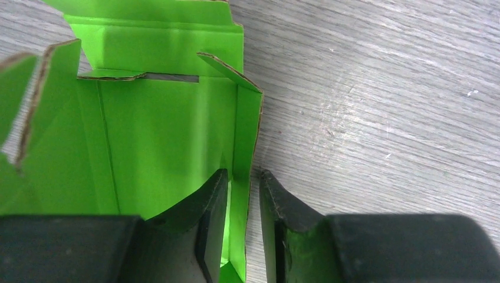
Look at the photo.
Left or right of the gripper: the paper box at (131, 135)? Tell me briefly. Relative to the gripper, the paper box at (131, 135) is on the left.
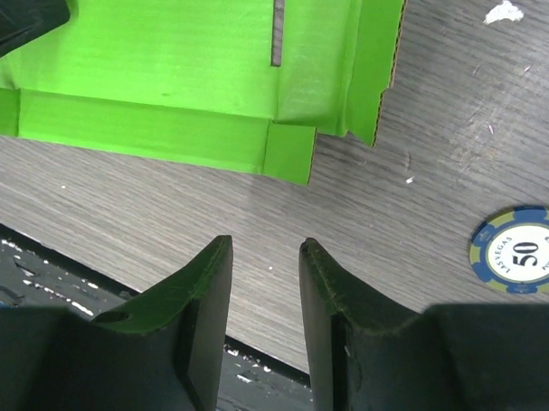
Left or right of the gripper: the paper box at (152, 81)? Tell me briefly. Relative to the gripper, the paper box at (152, 81) is on the left.
